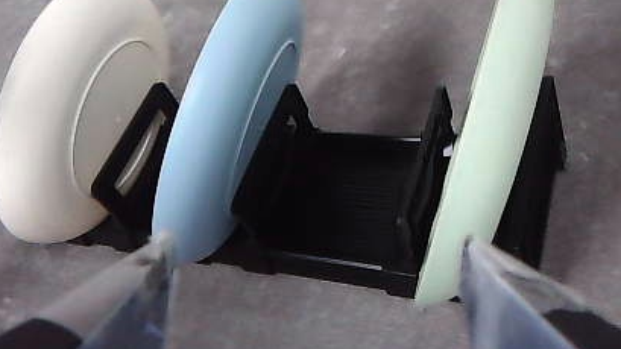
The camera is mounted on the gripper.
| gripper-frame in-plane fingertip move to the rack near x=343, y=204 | 0.7 inches to the right / 6.1 inches down |
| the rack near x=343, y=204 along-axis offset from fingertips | 12.4 inches |
